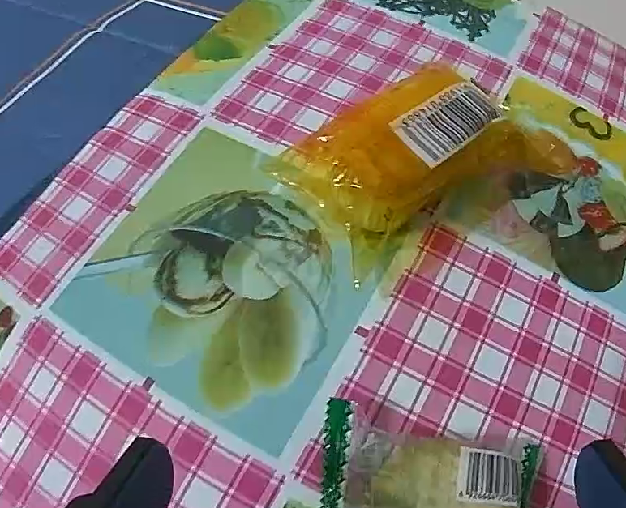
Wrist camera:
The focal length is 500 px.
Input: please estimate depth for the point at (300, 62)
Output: About 0.258 m.
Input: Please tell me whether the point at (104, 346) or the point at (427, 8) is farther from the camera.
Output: That would be the point at (427, 8).
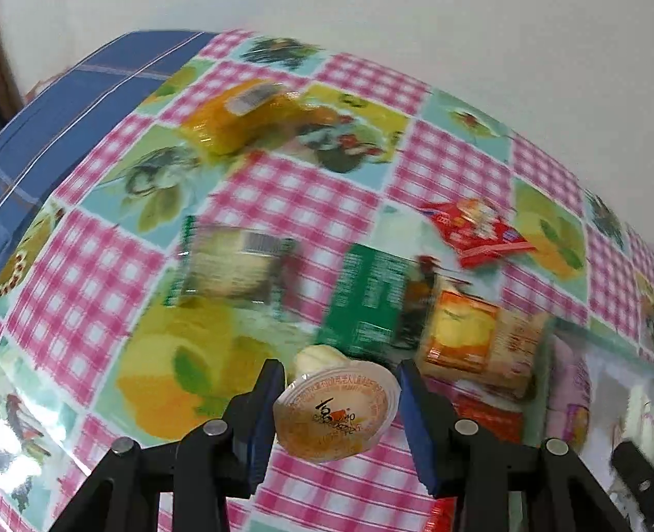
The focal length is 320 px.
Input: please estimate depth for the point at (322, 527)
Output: About 0.139 m.
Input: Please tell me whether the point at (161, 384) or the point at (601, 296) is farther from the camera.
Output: That would be the point at (601, 296).
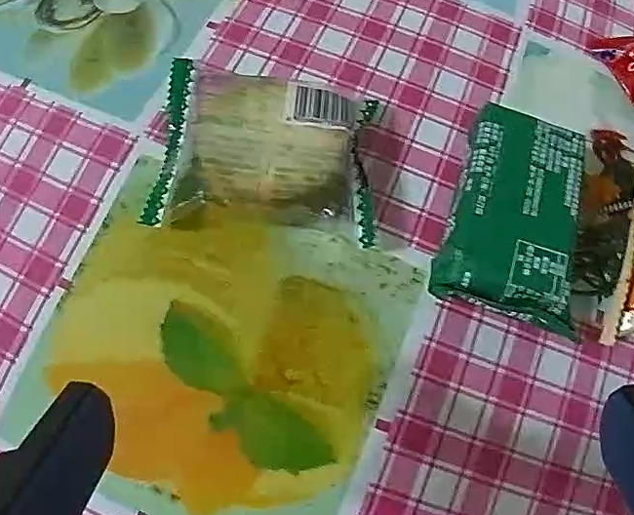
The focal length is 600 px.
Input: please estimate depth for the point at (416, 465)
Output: About 0.181 m.
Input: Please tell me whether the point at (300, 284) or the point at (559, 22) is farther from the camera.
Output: That would be the point at (559, 22).
